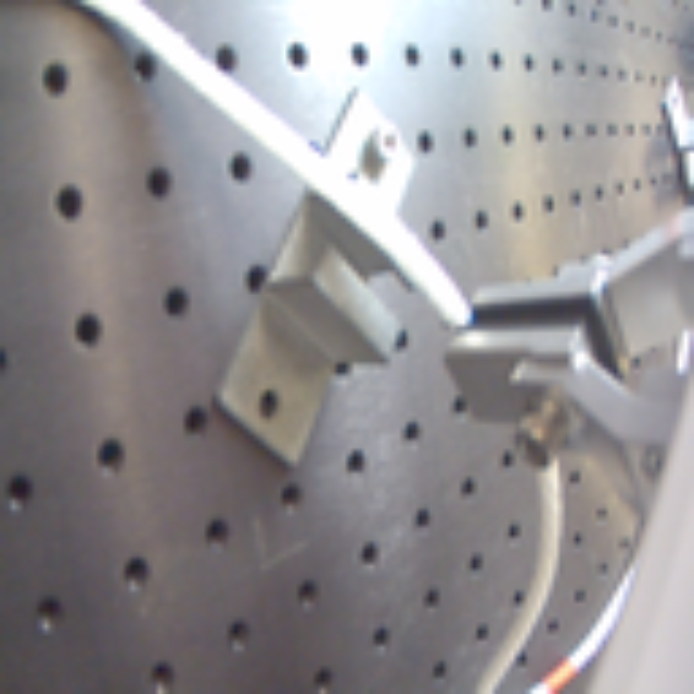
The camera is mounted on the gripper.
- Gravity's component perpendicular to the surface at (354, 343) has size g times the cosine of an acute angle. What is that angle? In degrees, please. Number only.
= 87
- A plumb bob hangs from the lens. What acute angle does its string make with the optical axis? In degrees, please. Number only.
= 35
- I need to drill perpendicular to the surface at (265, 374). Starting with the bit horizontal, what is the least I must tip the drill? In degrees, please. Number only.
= 87
